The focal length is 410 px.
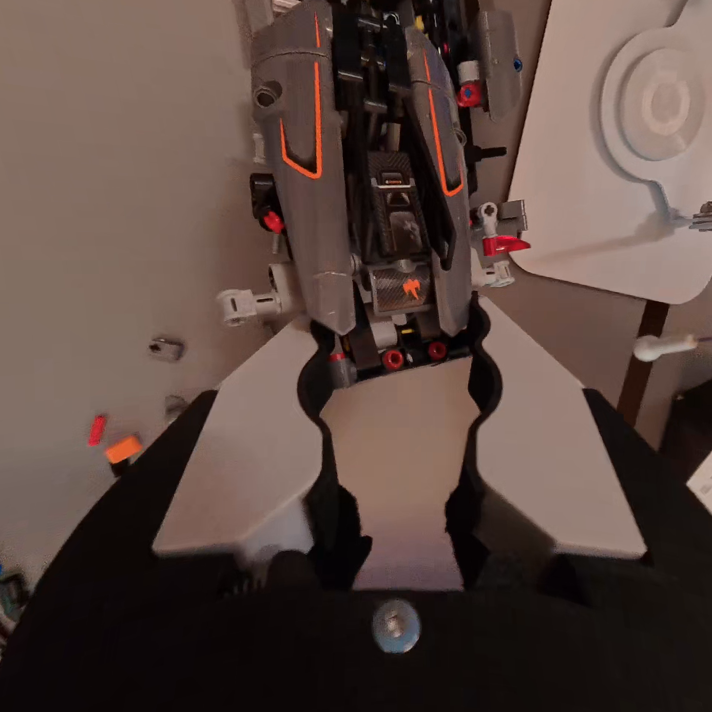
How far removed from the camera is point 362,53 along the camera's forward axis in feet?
0.411

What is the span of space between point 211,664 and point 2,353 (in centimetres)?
22.9

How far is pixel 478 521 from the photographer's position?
7.3cm

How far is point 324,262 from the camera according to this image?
0.111 metres

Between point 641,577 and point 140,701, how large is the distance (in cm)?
6.3

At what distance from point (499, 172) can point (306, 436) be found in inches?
8.49

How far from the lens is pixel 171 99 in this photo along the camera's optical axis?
0.664 feet

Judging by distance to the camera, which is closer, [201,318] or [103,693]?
[103,693]

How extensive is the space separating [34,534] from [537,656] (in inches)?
10.79

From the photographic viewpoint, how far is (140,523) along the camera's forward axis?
0.070 metres

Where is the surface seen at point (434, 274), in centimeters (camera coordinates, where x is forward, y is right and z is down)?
(11.8, 2.4, -2.4)

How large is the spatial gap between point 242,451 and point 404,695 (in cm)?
4.7

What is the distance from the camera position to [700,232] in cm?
25.4

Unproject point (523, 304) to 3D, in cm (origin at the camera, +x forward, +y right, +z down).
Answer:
(25.2, 10.8, -3.4)

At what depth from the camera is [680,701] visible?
42mm

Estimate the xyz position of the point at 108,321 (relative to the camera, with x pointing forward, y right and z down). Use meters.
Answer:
(0.221, -0.121, -0.019)

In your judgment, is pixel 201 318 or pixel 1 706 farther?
pixel 201 318

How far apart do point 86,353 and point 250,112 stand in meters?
0.146

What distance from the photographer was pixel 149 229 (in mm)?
214

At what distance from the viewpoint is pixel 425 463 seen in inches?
10.52
